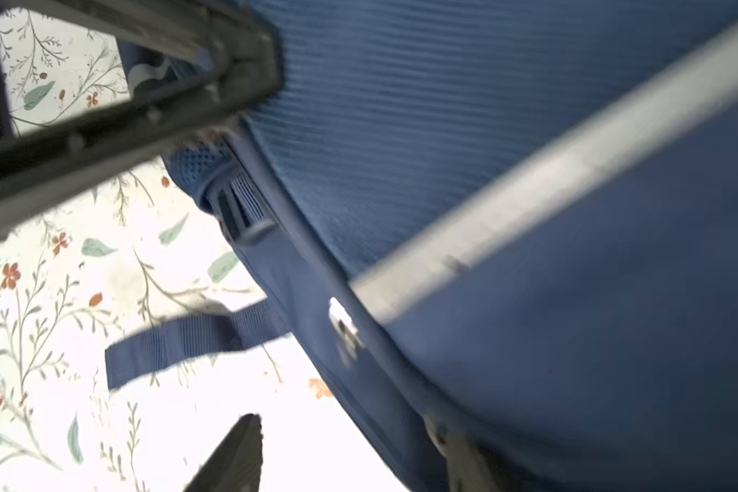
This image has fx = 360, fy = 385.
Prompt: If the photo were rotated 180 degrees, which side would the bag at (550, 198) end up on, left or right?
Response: Left.

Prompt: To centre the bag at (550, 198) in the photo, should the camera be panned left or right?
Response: Right.

